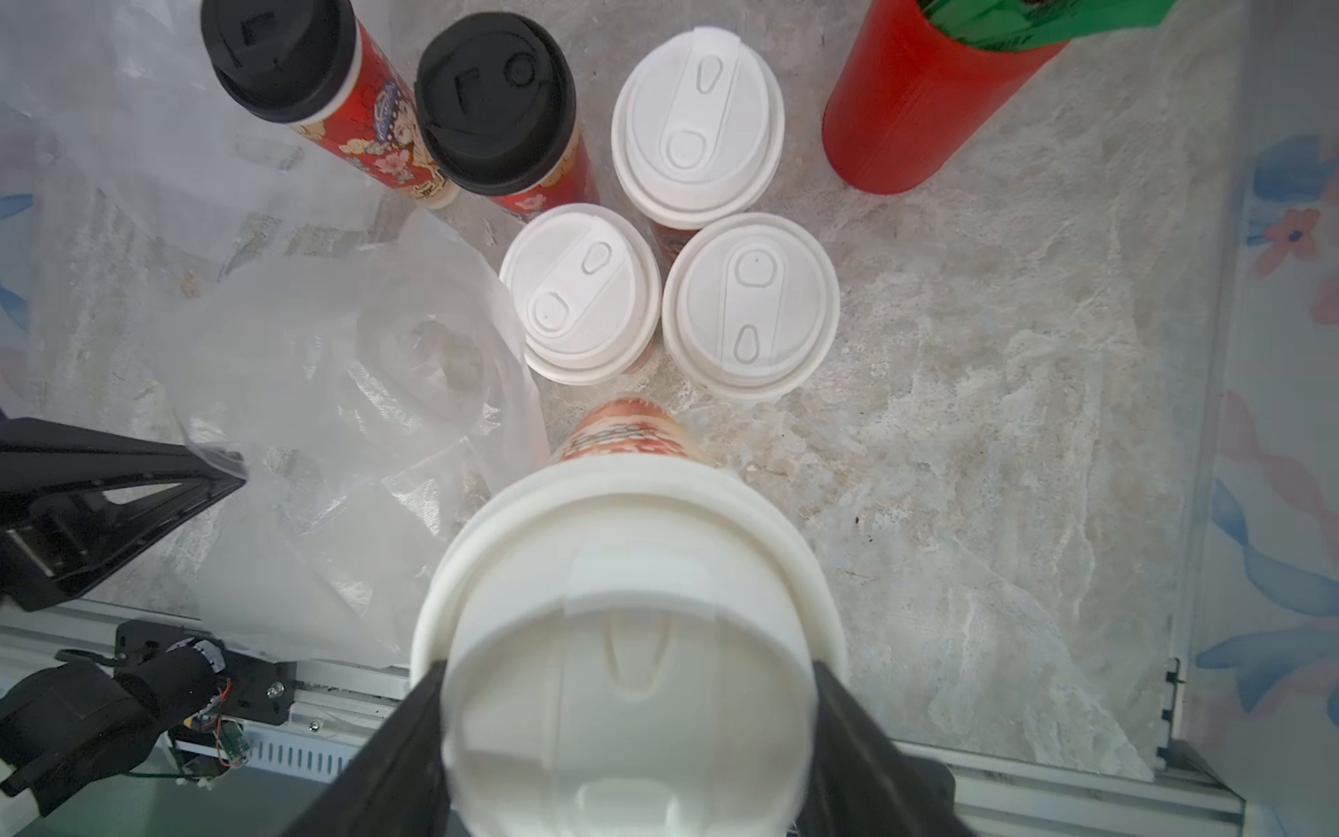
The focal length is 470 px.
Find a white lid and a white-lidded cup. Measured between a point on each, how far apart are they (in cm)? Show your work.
White lid: at (699, 111), depth ≈ 23.7 cm
White-lidded cup: at (579, 274), depth ≈ 24.3 cm
Difference in the image plane ≈ 9.7 cm
Depth difference = 24.3 − 23.7 = 0.6 cm
Straight-line distance = √(difference in the image plane² + depth difference²) = √(9.7² + 0.6²) = 9.7 cm
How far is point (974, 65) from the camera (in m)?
0.249
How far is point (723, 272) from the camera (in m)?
0.234
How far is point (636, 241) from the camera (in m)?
0.249
